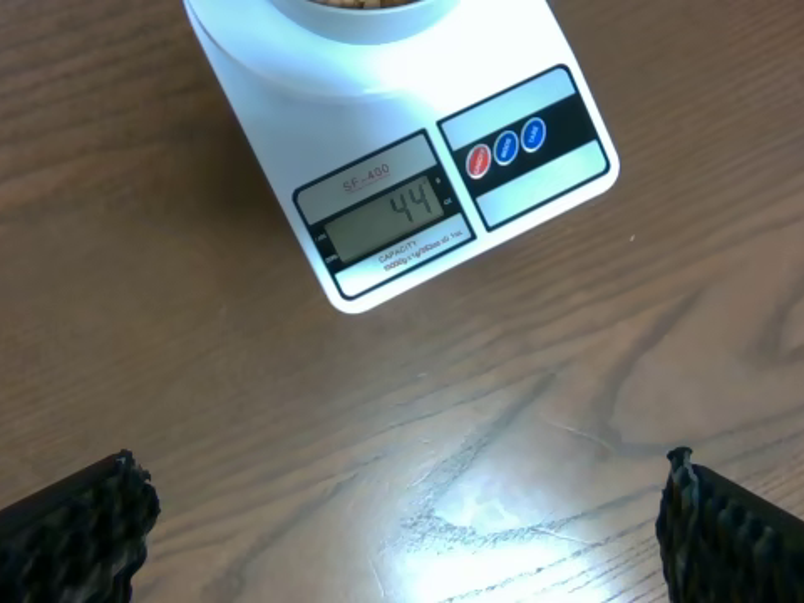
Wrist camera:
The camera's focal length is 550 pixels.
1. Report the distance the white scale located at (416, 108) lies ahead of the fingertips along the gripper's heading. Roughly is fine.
~7 in
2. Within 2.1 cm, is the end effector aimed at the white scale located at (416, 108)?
no
